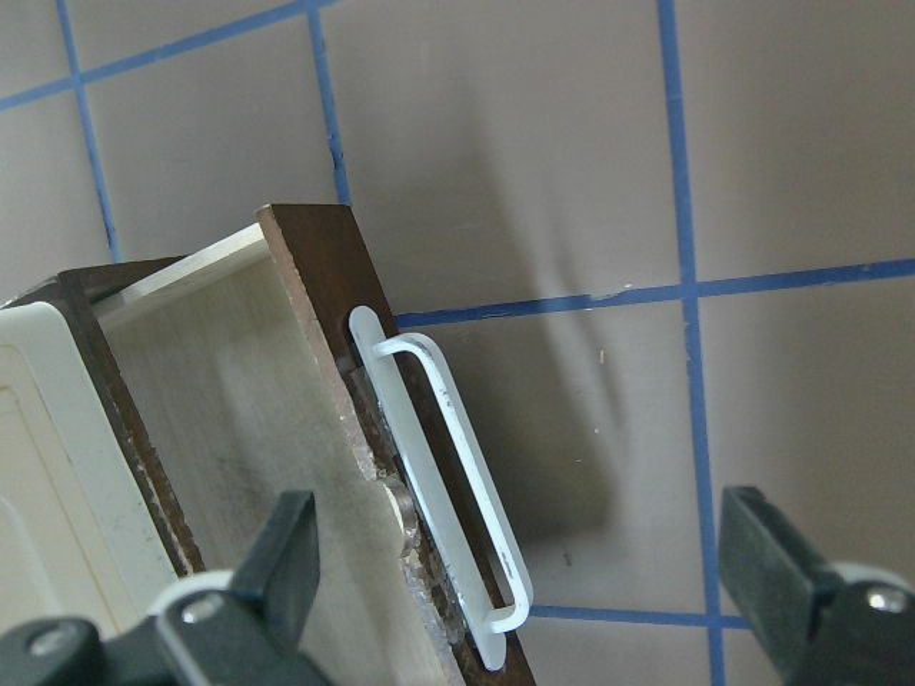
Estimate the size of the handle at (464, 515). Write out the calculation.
True size ≈ 16.1 cm
Endpoints: (395, 337), (509, 630)
Apparent size = √((509 - 395)² + (630 - 337)²) = 314 px
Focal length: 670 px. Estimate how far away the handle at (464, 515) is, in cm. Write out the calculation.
Depth = focal length × true size / apparent size = 670 × 16.1 / 314 = 34.4 cm
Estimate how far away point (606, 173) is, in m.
0.426
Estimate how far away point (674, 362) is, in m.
0.439
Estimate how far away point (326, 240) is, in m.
0.340
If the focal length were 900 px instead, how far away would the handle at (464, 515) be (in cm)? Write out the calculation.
Depth = focal length × true size / apparent size = 900 × 16.1 / 314 = 46.1 cm
